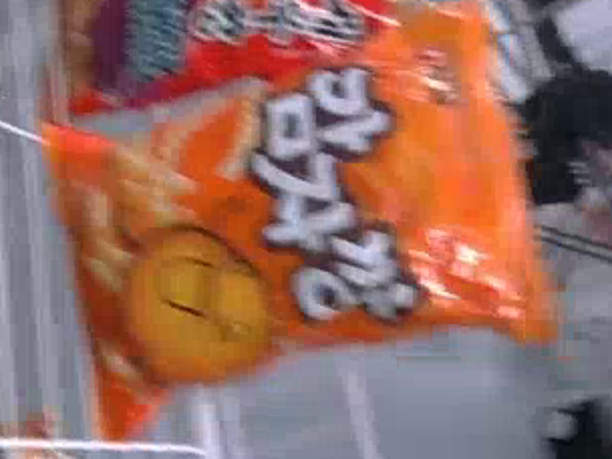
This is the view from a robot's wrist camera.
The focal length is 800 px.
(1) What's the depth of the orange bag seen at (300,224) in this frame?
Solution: Roughly 34.7cm from the viewpoint.
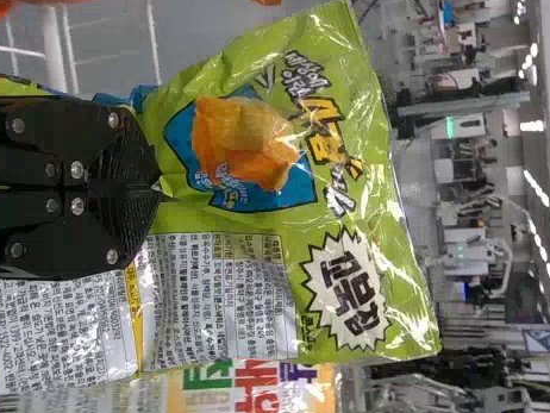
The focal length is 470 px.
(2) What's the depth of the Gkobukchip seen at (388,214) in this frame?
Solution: Roughly 20.1cm from the viewpoint.
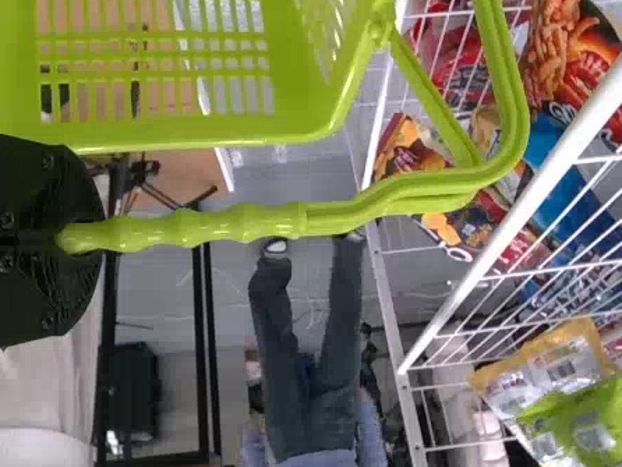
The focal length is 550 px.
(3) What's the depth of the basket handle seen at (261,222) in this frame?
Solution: Roughly 18.1cm from the viewpoint.
